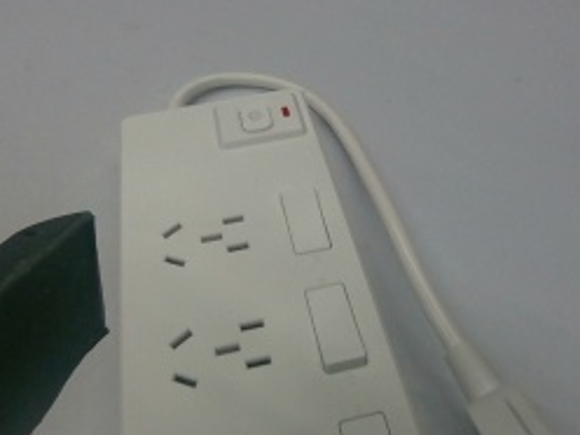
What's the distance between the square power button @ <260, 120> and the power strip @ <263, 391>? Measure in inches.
around 4.6 in
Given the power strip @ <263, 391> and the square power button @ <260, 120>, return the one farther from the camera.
the square power button
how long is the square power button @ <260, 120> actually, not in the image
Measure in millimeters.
around 36 mm
